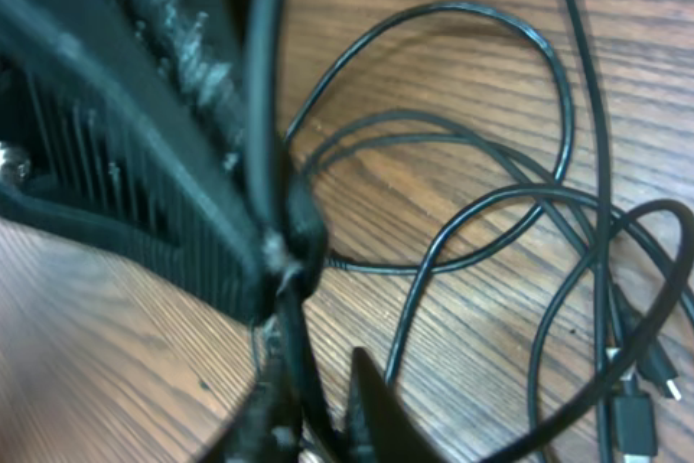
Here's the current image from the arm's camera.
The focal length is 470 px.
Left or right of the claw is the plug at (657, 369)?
Right
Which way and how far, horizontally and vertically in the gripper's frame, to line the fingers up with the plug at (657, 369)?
112 mm right / 48 mm down
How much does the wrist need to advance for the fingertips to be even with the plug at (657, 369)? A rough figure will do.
50 mm
